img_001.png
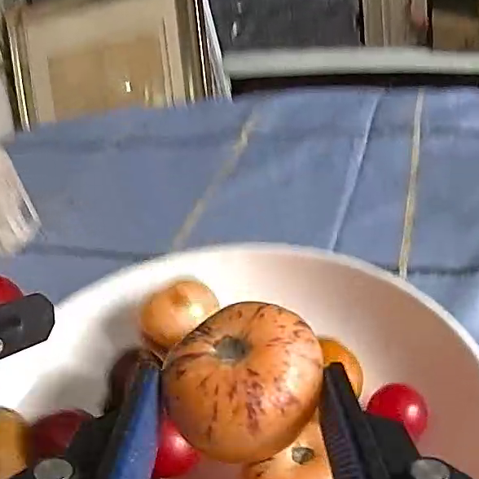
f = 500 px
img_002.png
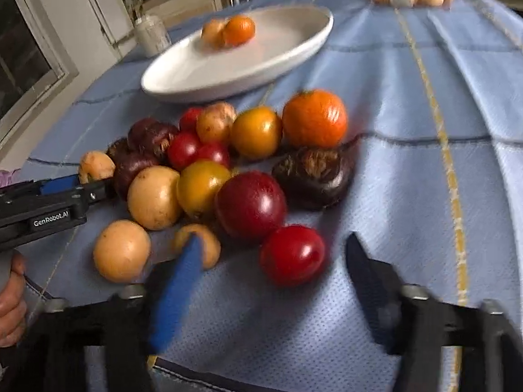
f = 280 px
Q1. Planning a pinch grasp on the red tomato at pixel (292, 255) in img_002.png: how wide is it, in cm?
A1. 3.3 cm.

